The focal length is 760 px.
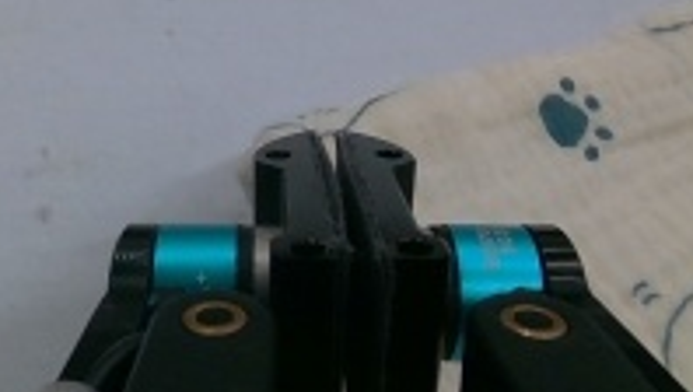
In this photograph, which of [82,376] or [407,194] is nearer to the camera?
[82,376]

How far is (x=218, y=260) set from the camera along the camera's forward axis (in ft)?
0.27

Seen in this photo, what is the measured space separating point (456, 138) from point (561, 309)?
0.08 meters

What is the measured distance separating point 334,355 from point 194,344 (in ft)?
0.06

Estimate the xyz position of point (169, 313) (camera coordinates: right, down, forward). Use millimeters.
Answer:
(-17, 11, 72)

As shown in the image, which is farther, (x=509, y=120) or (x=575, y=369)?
(x=509, y=120)

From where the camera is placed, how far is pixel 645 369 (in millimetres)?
77

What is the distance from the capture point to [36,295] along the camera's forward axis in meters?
0.12

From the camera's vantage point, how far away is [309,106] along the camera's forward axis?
0.484 ft

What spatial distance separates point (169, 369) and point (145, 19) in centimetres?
10.3

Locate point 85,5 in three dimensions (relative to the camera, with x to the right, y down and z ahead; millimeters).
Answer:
(-53, -39, 148)

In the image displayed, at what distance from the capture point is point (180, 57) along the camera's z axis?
147mm

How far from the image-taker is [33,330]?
0.373ft

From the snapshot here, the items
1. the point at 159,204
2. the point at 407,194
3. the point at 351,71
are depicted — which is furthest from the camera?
the point at 351,71

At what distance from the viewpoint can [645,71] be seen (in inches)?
6.77

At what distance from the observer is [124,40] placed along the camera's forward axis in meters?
0.15

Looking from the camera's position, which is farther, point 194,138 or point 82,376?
point 194,138

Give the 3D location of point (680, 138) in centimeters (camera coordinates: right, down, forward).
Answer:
(6.7, -1.2, 16.4)

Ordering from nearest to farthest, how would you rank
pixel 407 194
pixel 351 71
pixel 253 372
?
1. pixel 253 372
2. pixel 407 194
3. pixel 351 71

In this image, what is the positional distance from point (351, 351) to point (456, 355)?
0.01m

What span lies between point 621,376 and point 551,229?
24 millimetres

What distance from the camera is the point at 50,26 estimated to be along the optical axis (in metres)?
0.14

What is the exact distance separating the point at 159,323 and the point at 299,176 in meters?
0.03
